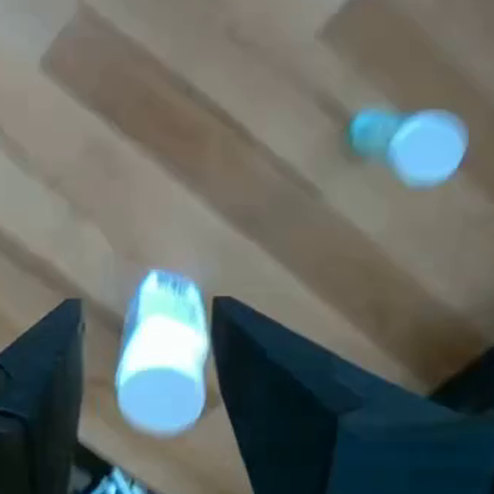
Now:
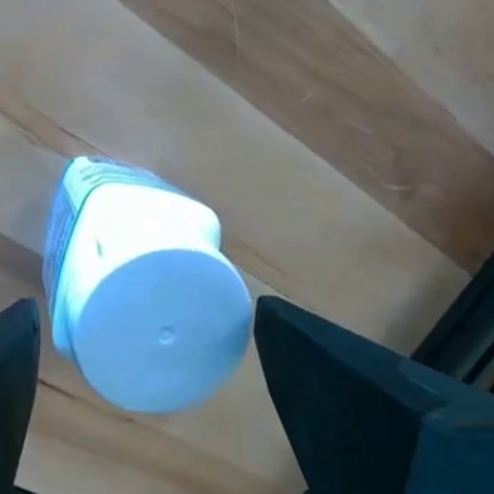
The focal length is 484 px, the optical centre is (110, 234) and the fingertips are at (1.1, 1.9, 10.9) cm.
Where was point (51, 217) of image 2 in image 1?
[132, 303]
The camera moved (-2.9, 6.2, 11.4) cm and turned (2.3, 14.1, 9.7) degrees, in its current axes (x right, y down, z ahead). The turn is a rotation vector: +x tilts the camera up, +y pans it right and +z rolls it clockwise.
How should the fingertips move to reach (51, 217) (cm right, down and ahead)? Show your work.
Match in image 1: (132, 303)
Lens distortion: small
Without the rotation = (132, 303) rotated by (-2.3, -14.1, -9.7) degrees = (25, 330)
Parallax in y = 330 - 217 = 113 px
Pixels from centre = 330 - 234 = 96 px
Depth = (focal length * move down - pixels from centre * move ahead) / parallax = (484 * 6.2 - 96 * 11.4) / 113 = (3000.8 - 1094.4) / 113 = 1906.4 / 113 = 16.9 cm
Right of the camera = (x - centre x) * depth / focal length = (51 - 110) * 16.9 / 484 = -2.1 cm
Down from the camera = (y - centre y) * depth / focal length = (217 - 234) * 16.9 / 484 = -0.6 cm
From the fingertips = (right, down, depth) - fingertips = (-2.1, -0.6, 16.9) - (1.1, 1.9, 10.9) = (-3.2, -2.5, 6.0) cm
If I closed now, would that point be between the fingertips? no
